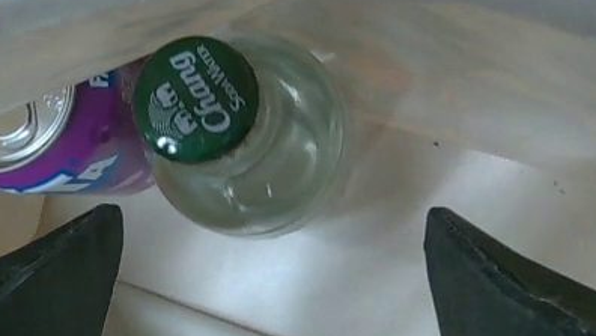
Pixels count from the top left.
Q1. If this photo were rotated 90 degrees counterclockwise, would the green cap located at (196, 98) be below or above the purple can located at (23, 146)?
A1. above

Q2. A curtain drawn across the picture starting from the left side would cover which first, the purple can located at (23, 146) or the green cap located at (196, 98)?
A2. the purple can

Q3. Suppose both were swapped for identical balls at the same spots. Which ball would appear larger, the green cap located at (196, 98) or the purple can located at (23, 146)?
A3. the green cap

